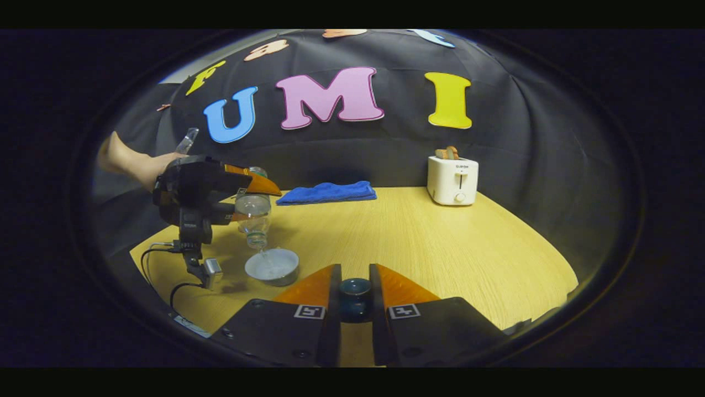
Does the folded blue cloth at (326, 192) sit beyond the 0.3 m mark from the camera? Yes
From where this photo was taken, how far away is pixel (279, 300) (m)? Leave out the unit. 0.078
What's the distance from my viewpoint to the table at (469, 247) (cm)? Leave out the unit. 27.1
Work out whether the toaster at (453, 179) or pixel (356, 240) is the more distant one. toaster at (453, 179)
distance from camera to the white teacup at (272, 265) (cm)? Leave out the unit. 24.8
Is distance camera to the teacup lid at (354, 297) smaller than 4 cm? No
